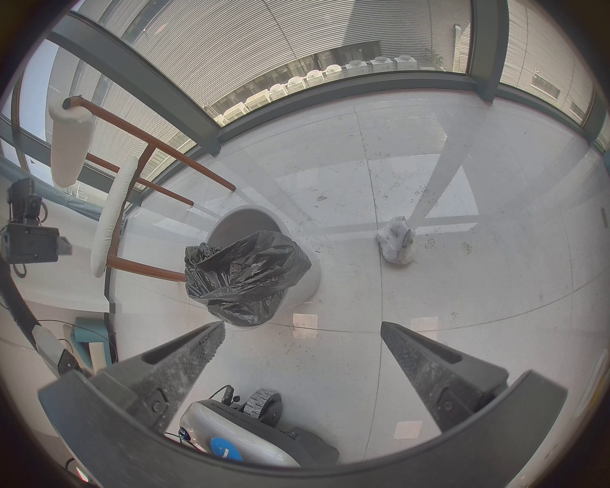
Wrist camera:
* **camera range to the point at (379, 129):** 494 millimetres.
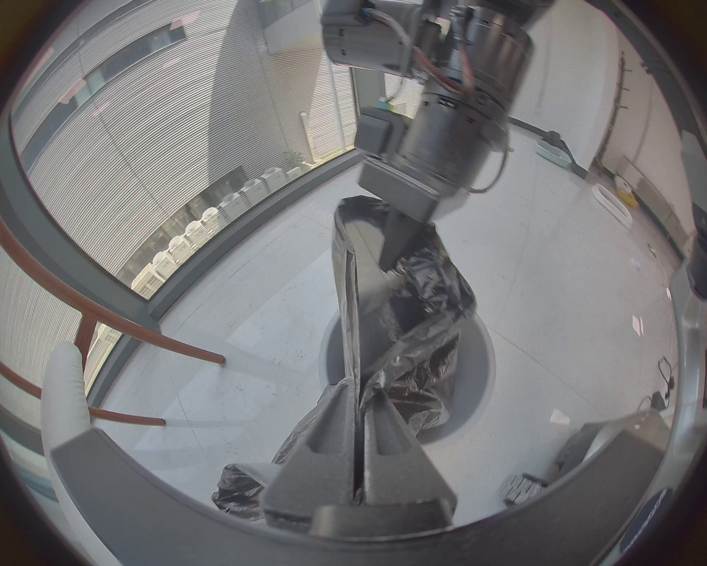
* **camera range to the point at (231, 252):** 768 millimetres.
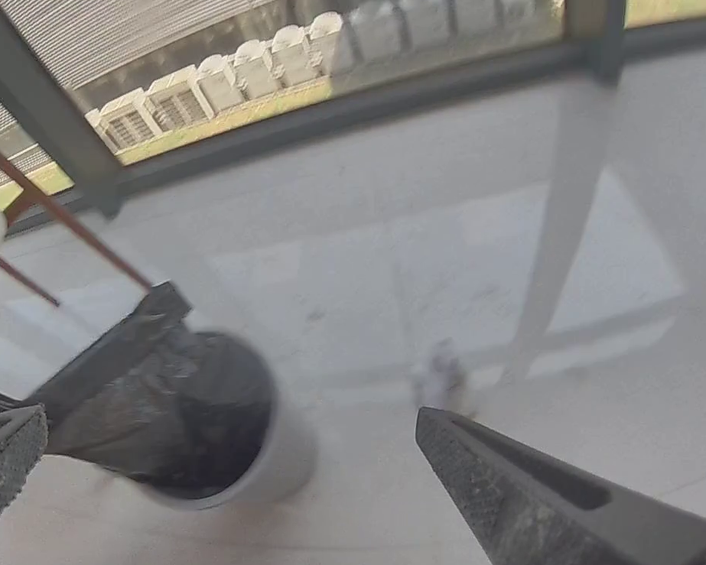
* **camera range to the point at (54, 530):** 584 millimetres.
